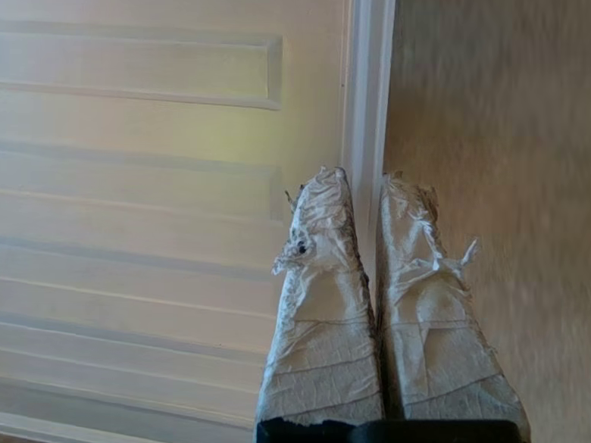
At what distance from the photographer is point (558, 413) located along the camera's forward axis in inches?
12.52

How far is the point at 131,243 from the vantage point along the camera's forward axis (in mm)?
274

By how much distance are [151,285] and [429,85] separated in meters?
0.195

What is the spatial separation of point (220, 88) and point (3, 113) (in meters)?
0.127

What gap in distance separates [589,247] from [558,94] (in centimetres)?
9.2

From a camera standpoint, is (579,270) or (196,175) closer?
(196,175)

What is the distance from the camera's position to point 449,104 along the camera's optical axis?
26.9 centimetres

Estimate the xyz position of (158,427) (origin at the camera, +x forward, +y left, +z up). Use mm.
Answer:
(307, 85, -129)

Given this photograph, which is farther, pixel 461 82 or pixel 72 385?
pixel 72 385

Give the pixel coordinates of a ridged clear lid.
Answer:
[76,170]

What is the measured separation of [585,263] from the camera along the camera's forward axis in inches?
11.03

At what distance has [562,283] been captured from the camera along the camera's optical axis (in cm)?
28.7

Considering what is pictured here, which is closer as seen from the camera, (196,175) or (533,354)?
(196,175)

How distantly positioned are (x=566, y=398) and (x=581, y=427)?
0.085 feet

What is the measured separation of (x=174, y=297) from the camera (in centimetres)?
28.0

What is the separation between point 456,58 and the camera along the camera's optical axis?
260 mm

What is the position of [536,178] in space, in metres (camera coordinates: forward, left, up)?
(0.271, -0.138, 0.025)

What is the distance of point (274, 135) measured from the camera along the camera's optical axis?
0.230m
